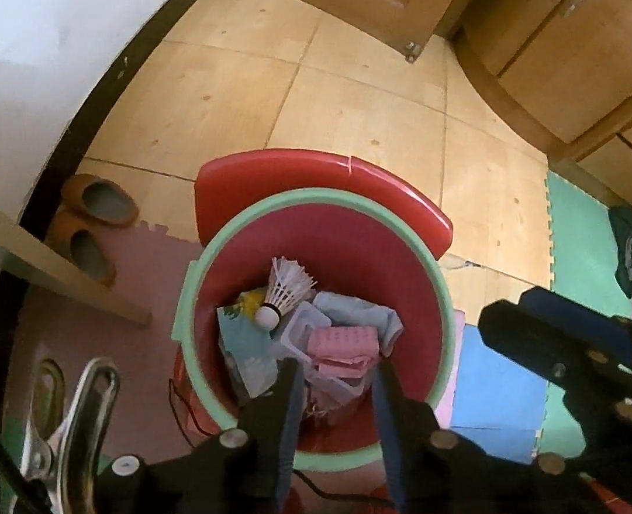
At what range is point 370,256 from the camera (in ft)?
1.276

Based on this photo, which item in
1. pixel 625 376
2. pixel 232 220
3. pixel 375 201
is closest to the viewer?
pixel 625 376

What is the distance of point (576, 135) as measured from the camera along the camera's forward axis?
3.135ft

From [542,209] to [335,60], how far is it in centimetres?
85.4

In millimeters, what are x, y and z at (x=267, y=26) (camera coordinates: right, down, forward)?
(-178, -807, 1059)

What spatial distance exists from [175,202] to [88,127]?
351 millimetres

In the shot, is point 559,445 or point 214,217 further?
point 559,445

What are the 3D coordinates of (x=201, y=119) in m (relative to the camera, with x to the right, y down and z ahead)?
(-0.315, -0.379, 0.899)

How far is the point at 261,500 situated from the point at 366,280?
0.365 metres

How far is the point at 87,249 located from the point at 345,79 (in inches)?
34.58

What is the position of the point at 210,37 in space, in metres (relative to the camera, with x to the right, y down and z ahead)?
(-0.357, -0.733, 1.001)

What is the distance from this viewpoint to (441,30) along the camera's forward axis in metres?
1.195

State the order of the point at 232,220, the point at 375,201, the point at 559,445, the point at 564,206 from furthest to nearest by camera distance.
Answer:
the point at 564,206, the point at 559,445, the point at 375,201, the point at 232,220

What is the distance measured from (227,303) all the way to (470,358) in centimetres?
67.6

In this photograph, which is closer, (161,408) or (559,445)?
(161,408)

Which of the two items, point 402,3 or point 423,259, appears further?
point 402,3

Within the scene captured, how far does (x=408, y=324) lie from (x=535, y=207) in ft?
3.068

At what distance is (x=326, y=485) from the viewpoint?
677 mm

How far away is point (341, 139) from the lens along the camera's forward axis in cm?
95.4

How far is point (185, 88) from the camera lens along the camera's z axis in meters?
0.921

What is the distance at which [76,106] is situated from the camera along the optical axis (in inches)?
27.65

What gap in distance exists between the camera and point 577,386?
0.074m

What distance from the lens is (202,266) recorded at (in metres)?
0.297
